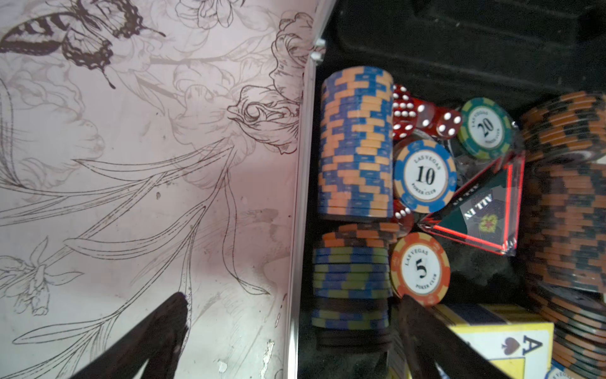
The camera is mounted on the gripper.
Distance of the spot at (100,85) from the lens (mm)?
The spot at (100,85) sits about 132 mm away.

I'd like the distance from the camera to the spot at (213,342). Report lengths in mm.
129 mm, roughly.

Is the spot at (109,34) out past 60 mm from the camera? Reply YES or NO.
YES

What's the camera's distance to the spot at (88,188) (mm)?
It's about 126 mm away.

